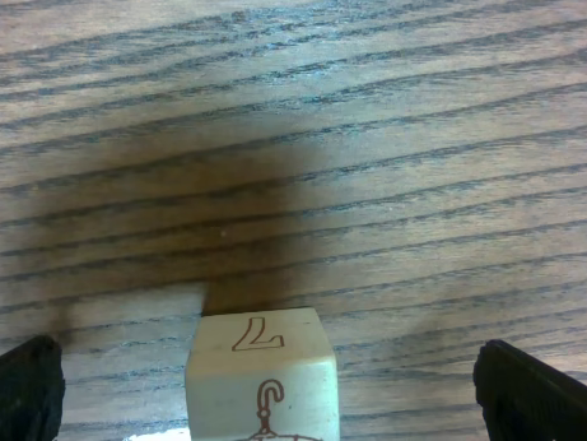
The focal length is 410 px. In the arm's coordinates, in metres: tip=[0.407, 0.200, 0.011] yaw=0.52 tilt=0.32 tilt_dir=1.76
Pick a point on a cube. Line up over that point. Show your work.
Cube: at (261, 366)
Where the gripper would land: (277, 361)
Gap right in the picture ≈ -0.005 m
Gap up in the picture ≈ 0.006 m
Picture right, in the arm's axes = (cos(yaw), sin(yaw)) = (cos(0.52), sin(0.52)) = (0.868, 0.497)
Picture up, in the arm's axes = (-sin(yaw), cos(yaw)) = (-0.497, 0.868)
Move = gap right * picture right + gap up * picture up = -0.005 * (0.868, 0.497) + 0.006 * (-0.497, 0.868) = (-0.007, 0.003) m
Goal = tip + move = (0.407, 0.200) + (-0.007, 0.003) = (0.400, 0.203) m
Distance to move = sqrt((-0.007)^2 + 0.003^2) = 0.008 m
Lined up before the move (within 0.02 m)? 0.008 < 0.02, so yes
